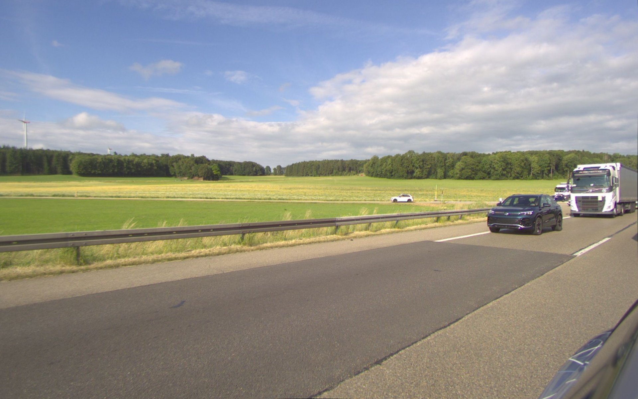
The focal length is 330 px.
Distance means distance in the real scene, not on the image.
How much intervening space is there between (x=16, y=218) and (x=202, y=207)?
23667 mm

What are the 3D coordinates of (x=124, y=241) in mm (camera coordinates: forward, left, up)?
(7591, 4377, -1011)

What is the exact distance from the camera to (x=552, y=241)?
11.0m

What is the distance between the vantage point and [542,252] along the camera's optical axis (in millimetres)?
8768

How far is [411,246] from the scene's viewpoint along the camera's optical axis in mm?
10038

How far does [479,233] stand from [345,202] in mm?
52901

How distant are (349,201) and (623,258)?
5907cm

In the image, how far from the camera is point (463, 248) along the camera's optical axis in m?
9.39

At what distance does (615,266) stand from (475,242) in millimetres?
3986

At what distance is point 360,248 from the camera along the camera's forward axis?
9559mm

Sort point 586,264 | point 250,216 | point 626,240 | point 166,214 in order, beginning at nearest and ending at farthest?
point 586,264 < point 626,240 < point 250,216 < point 166,214

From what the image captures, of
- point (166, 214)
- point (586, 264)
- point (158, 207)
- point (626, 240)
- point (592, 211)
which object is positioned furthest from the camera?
point (158, 207)

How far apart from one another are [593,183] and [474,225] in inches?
531

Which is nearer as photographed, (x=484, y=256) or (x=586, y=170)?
(x=484, y=256)

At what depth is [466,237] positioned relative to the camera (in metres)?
12.0

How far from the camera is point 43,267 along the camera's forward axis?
657cm

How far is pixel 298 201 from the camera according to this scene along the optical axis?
68741 mm

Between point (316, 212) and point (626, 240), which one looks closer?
point (626, 240)

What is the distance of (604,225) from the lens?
671 inches

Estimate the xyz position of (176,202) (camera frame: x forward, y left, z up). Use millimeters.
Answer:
(69919, 29346, -1389)

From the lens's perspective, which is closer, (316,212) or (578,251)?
(578,251)

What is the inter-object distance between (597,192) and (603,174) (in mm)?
1337

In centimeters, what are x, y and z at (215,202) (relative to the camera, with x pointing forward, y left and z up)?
(6904, 2081, -140)
